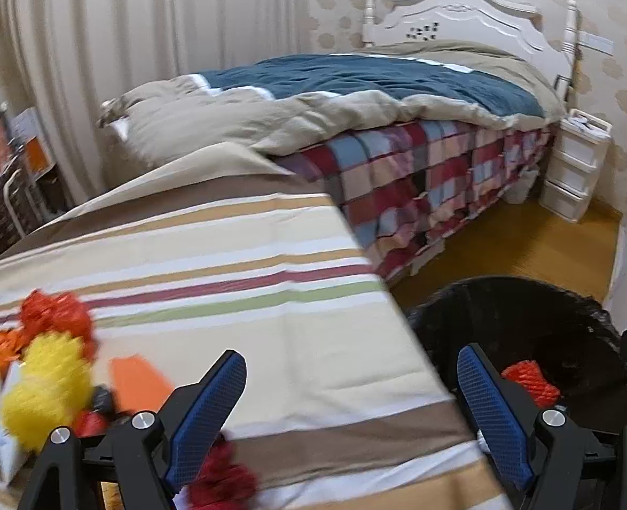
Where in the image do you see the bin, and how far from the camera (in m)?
(555,319), 0.302 m

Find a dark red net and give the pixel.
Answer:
(221, 499)

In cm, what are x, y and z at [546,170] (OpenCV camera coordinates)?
(125.3, -47.9, 142.0)

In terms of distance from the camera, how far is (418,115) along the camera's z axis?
63.2cm

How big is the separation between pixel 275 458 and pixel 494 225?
1.538 metres

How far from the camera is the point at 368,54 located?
1.774 m

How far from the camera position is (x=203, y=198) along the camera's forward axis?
1.110 feet

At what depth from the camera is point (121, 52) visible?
135.8 centimetres

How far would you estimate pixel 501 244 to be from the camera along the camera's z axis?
1269 millimetres

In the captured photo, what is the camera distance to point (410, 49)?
1.706m

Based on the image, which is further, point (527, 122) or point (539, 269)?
point (539, 269)

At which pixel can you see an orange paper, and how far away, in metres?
[141, 381], 0.161 metres

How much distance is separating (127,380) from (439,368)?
287 millimetres

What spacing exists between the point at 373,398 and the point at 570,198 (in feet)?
5.921

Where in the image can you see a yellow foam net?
[47, 392]

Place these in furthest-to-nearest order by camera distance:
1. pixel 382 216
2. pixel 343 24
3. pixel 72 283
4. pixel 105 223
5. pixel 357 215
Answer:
pixel 343 24
pixel 382 216
pixel 357 215
pixel 105 223
pixel 72 283

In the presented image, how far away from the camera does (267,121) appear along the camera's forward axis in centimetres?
45.0

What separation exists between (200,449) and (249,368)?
109 millimetres

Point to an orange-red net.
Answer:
(55,317)

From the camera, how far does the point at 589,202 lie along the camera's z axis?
148.3cm

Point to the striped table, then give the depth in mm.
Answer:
[250,282], 241 mm

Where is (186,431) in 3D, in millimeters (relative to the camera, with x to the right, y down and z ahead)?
(-34, 44, 71)

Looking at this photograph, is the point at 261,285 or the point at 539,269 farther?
the point at 539,269
